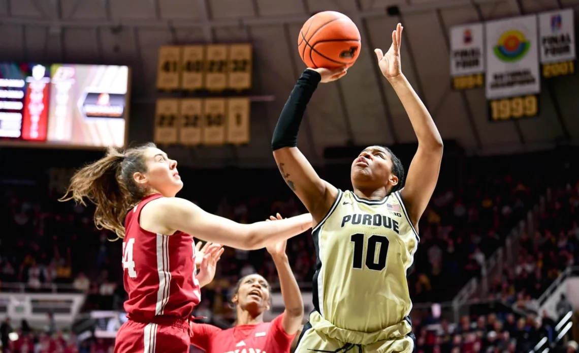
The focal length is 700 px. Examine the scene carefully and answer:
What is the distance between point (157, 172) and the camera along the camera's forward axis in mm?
3975

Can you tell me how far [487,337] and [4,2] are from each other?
52.9ft

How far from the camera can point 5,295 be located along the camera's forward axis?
55.4 ft

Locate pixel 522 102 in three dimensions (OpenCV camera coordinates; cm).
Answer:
(550, -174, 1658)

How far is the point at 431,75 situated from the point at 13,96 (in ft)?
37.7

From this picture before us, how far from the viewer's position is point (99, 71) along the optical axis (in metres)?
19.5

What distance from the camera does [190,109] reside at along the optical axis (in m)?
19.8

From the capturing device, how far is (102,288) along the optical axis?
17.5 m

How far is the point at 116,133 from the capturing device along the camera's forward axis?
1881 cm

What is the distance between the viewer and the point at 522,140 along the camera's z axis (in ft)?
68.2

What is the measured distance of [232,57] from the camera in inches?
781

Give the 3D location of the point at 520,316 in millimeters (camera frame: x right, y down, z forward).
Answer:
(4375, 2642, 13336)

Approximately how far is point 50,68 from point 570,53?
13439 millimetres

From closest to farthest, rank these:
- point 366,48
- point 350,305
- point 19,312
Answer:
point 350,305 < point 19,312 < point 366,48

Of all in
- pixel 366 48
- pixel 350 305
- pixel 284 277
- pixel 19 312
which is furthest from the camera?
pixel 366 48

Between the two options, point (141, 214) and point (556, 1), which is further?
point (556, 1)

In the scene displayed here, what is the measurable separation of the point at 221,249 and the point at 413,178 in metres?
1.61

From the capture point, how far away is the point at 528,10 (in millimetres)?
18031

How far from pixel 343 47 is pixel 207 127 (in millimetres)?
15912

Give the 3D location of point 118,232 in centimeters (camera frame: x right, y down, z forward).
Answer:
(-105, 35, 433)

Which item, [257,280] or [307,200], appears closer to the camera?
[307,200]

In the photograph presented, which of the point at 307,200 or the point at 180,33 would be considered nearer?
the point at 307,200

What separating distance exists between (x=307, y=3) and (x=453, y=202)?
6927 mm
